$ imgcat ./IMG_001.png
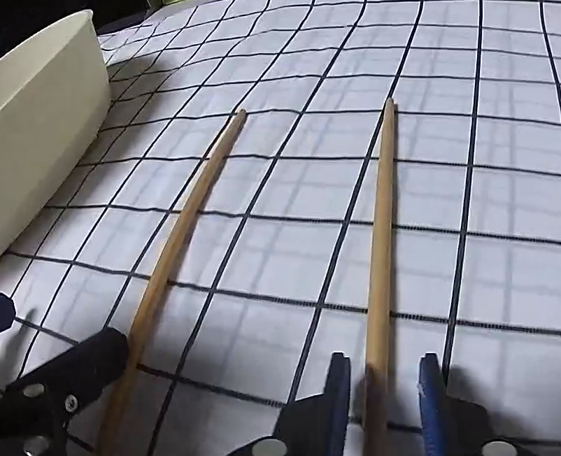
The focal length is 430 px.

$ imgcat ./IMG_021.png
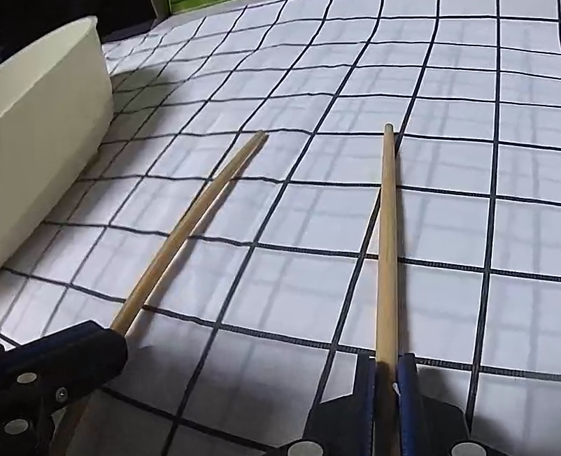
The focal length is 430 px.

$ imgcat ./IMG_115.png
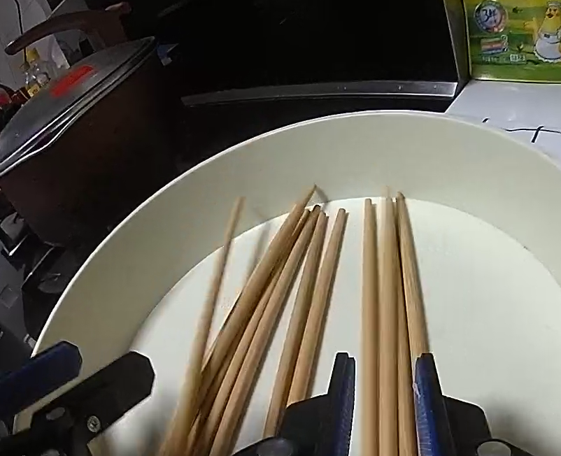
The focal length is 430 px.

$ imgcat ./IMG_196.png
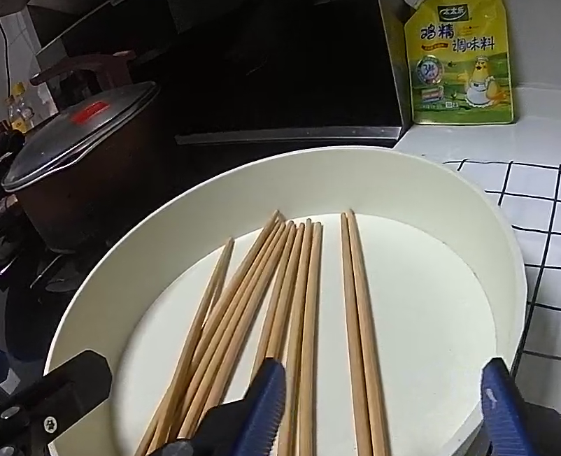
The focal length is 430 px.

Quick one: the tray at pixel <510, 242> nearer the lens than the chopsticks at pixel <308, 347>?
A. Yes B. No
A
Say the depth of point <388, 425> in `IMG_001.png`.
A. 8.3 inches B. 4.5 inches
B
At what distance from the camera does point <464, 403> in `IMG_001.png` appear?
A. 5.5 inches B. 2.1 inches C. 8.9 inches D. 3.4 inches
D
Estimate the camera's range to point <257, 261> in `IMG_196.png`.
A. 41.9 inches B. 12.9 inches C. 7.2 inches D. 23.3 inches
B
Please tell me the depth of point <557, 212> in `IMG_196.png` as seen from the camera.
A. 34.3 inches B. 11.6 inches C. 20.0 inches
B
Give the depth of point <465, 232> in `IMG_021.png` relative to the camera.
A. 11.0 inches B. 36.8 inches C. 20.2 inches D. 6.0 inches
D
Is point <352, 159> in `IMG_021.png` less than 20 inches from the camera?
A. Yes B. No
A
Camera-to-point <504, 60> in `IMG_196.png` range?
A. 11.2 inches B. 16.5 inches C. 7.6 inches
B
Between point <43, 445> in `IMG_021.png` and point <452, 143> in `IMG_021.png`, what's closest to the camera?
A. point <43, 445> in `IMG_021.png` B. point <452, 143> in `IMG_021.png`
A
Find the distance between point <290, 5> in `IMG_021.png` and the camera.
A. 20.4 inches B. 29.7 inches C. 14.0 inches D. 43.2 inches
C
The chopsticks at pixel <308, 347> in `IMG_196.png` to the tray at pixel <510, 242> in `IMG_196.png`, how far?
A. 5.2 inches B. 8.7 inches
A
